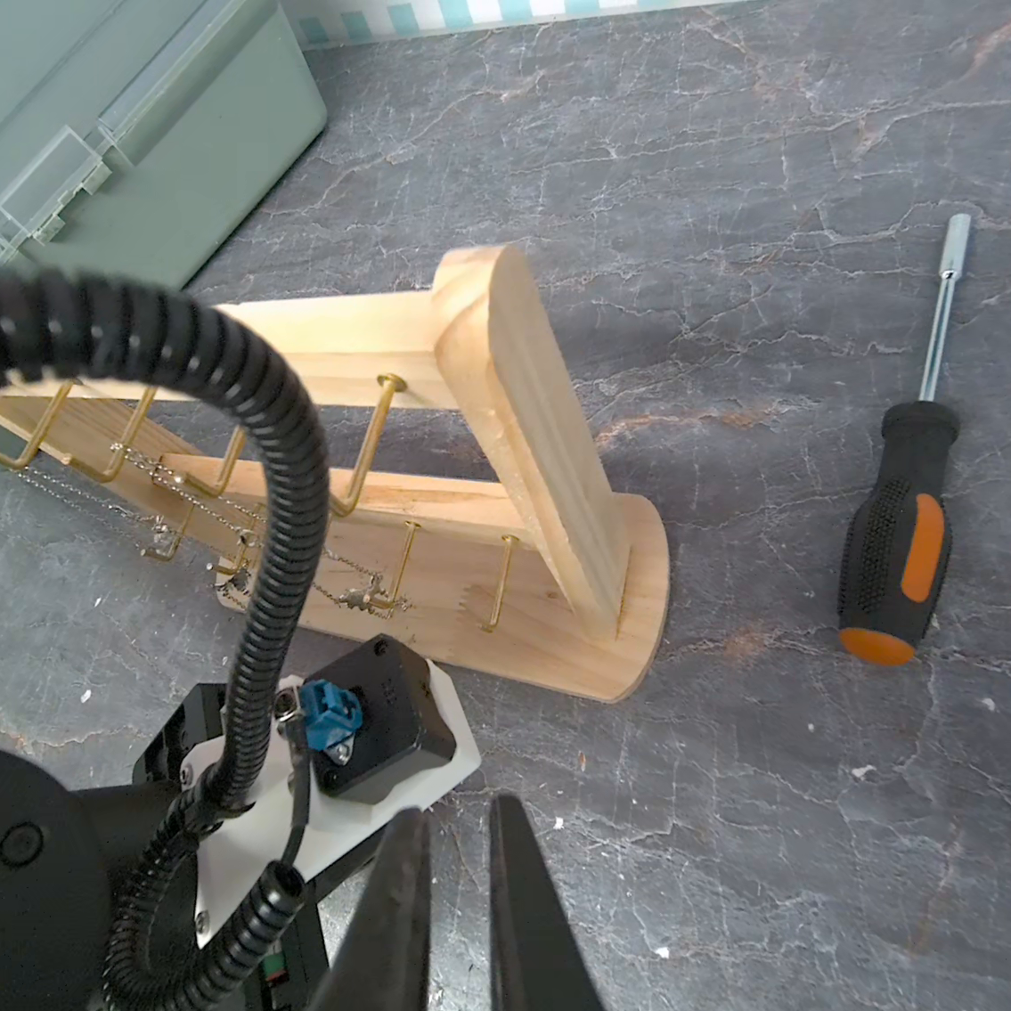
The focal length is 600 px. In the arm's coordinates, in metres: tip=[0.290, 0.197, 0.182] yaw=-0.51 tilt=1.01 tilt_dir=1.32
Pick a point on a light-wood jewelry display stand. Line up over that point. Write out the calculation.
Light-wood jewelry display stand: pixel (524, 591)
Where the gripper would land: (617, 863)
Offset right in the picture ≈ -0.028 m
Offset up in the picture ≈ 0.105 m
Picture right, in the arm's axes = (cos(yaw), sin(yaw)) = (cos(-0.51), sin(-0.51)) = (0.873, -0.488)
Picture up, in the arm's axes = (-sin(yaw), cos(yaw)) = (0.488, 0.873)
Move = offset right × picture right + offset up × picture up = -0.028 × (0.873, -0.488) + 0.105 × (0.488, 0.873) = (0.027, 0.105) m
New position = tip + move = (0.290, 0.197) + (0.027, 0.105) = (0.317, 0.302) m
Distance to move = √(0.027² + 0.105²) = 0.108 m
Lined up before the move (within 0.02 m)? 0.108 ≥ 0.02, so no
